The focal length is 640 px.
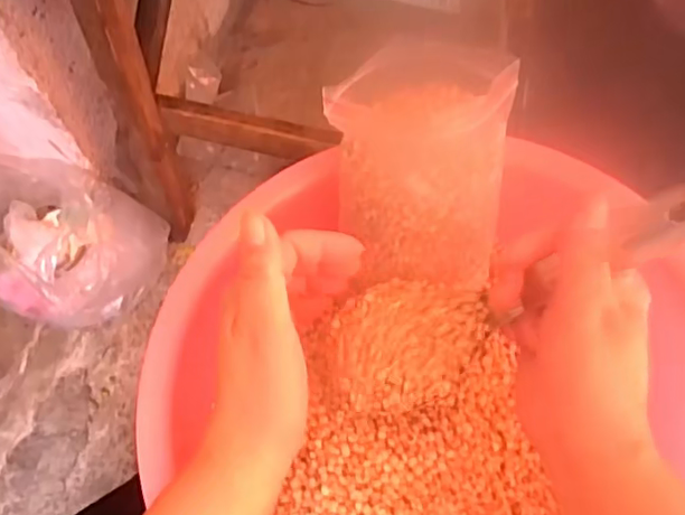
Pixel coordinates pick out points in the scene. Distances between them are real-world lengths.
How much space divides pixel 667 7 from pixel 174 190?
92.2cm

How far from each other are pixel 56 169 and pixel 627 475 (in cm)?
77.8

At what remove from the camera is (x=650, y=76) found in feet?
3.837

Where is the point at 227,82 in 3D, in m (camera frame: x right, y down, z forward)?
(-0.199, -0.303, 1.116)

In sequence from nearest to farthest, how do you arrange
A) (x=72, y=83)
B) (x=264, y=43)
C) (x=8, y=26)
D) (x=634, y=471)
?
(x=634, y=471) → (x=8, y=26) → (x=72, y=83) → (x=264, y=43)

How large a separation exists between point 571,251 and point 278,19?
101.6cm

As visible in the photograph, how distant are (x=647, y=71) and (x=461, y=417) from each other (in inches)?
40.34

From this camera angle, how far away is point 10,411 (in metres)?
0.841

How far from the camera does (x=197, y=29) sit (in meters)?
1.072

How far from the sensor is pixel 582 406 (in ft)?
0.906

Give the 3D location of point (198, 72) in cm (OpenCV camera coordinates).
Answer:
(-22.5, -29.0, 101.0)

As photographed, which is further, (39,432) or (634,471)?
(39,432)

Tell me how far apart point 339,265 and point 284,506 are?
13.7cm

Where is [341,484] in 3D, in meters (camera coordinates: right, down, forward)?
(0.000, 0.120, 0.342)

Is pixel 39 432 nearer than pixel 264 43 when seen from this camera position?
Yes

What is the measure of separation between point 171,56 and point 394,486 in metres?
0.854

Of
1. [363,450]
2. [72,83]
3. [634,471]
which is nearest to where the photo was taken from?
[634,471]

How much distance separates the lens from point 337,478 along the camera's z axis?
34.3cm

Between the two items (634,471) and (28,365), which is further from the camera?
(28,365)

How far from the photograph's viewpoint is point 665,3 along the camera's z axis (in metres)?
1.150

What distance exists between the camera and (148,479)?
32.6cm

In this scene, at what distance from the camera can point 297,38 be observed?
1.160m

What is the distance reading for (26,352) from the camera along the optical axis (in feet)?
2.869
